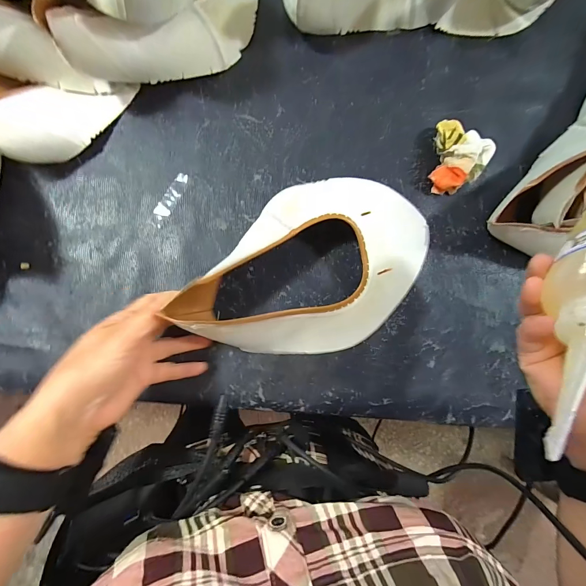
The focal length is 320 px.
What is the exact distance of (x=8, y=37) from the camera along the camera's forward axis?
0.27m

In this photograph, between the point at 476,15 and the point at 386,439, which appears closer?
the point at 476,15

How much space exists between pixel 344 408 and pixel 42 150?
377 millimetres

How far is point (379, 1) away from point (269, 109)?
152mm

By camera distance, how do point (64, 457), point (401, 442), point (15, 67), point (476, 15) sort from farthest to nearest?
point (401, 442) > point (476, 15) > point (15, 67) > point (64, 457)

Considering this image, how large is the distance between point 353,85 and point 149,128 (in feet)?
0.72

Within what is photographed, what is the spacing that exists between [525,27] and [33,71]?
0.49 meters

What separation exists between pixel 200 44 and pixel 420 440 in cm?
107.1

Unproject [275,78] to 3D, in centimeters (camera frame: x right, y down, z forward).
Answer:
(-1.8, -22.7, 33.9)

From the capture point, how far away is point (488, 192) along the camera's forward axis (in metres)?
0.33

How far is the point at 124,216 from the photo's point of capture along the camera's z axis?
32.6cm

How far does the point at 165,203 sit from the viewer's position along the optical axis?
12.91 inches

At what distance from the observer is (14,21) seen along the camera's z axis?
26.8 centimetres

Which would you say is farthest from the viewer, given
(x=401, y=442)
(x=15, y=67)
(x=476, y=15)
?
(x=401, y=442)

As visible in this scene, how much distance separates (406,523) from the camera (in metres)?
0.22

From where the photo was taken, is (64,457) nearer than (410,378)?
Yes

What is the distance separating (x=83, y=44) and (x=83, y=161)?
10.3 centimetres

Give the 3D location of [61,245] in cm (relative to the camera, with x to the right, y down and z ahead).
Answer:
(-22.9, -4.7, 31.9)

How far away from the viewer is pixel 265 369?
32.1cm

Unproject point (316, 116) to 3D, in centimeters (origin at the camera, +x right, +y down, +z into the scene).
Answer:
(2.5, -18.5, 33.8)

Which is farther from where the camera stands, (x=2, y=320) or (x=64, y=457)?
(x=2, y=320)

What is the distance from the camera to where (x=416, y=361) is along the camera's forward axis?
1.074ft

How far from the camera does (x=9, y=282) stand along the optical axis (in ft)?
1.03
